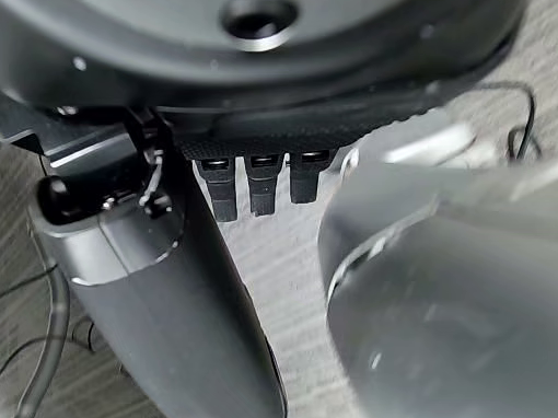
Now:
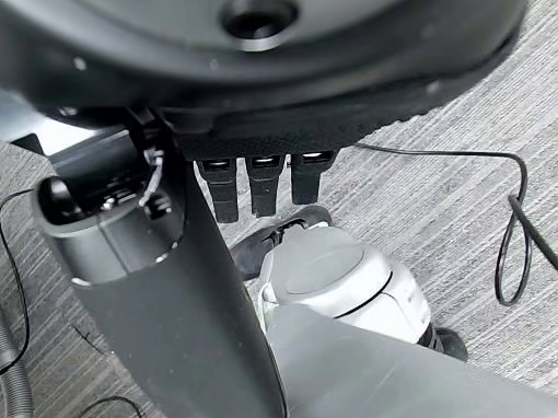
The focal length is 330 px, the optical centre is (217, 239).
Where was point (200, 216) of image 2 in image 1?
on the gripper
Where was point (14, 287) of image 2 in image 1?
hidden
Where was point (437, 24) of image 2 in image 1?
on the gripper
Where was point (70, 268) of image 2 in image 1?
on the gripper
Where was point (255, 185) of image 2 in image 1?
on the gripper
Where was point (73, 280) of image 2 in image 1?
on the gripper
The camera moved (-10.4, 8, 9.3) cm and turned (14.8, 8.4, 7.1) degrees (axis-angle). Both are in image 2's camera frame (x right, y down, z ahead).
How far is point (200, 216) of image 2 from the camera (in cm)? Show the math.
Match in image 1: it moves with the camera, so can't triangulate
Estimated depth ≈ 7.2 cm
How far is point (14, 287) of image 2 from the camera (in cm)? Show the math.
Match in image 1: hidden, so can't triangulate
Estimated depth ≈ 63.2 cm
